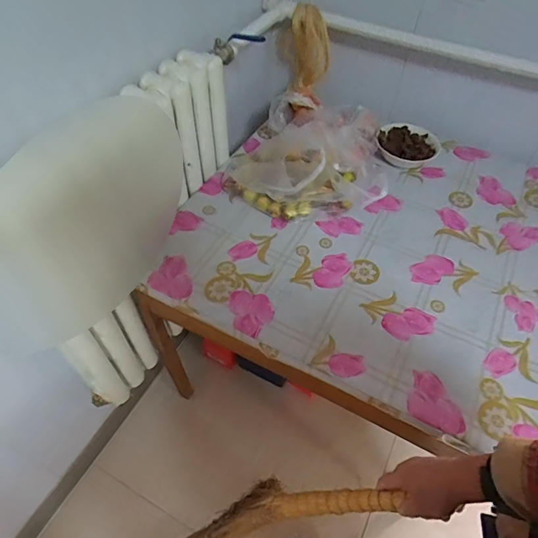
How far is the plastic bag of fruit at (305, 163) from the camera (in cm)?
96.0
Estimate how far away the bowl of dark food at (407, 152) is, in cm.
103.6
